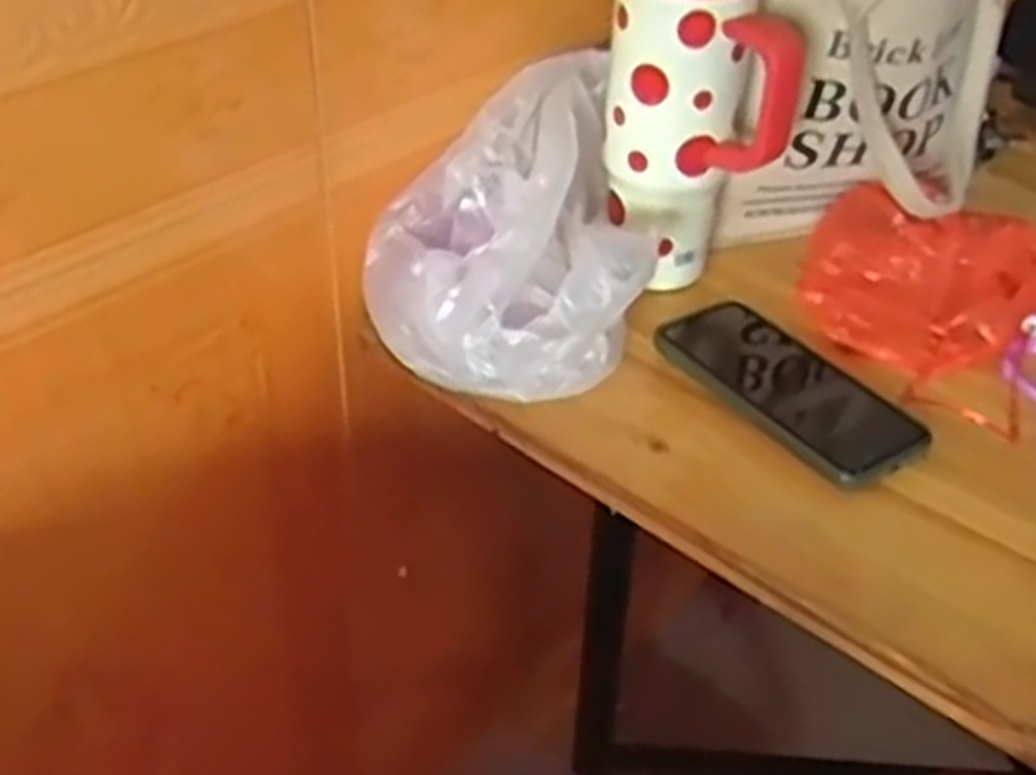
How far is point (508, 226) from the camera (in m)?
0.639
